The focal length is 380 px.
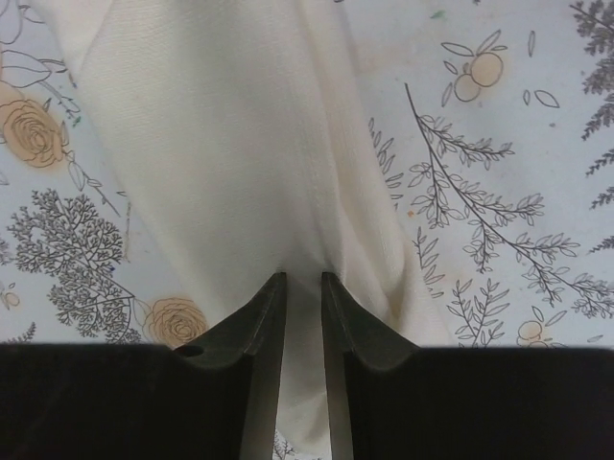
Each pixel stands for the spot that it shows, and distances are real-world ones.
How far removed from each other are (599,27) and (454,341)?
12.2cm

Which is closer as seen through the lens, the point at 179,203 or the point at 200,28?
the point at 200,28

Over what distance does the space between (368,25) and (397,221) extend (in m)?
0.07

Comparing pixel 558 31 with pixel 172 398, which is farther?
pixel 558 31

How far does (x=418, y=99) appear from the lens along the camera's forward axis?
0.411ft

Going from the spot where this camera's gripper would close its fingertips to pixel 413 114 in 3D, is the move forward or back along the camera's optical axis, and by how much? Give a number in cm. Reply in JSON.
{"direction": "back", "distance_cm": 2.2}

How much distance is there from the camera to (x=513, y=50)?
11.6cm

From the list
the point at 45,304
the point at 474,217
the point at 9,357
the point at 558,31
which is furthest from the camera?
the point at 45,304

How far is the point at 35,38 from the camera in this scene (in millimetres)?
134

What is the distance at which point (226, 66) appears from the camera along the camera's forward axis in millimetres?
123

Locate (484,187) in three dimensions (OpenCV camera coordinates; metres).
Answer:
(0.063, -0.017, 0.134)

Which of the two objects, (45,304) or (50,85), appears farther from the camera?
(45,304)

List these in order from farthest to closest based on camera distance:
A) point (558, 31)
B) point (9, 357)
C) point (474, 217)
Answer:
point (474, 217) → point (558, 31) → point (9, 357)

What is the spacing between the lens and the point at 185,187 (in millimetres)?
141

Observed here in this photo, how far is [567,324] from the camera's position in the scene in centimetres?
15.1

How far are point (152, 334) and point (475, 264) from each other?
5.96 inches

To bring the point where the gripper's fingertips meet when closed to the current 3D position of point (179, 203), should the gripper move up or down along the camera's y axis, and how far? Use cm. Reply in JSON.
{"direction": "up", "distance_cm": 3.1}

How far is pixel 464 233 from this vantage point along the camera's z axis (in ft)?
0.47

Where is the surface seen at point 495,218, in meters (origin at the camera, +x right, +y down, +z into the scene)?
(0.069, -0.006, 0.138)

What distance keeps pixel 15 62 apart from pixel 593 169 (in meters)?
0.21

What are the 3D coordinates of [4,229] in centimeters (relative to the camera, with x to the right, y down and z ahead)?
(-13.8, -0.2, 17.0)

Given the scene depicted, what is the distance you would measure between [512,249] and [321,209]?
0.245ft

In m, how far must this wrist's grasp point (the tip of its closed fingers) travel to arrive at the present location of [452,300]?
0.06

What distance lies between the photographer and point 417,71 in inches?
4.81

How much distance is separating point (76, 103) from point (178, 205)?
5.5 cm

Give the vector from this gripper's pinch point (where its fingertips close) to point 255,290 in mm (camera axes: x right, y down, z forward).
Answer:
(-20, 4, 6)

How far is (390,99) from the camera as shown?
0.415 ft
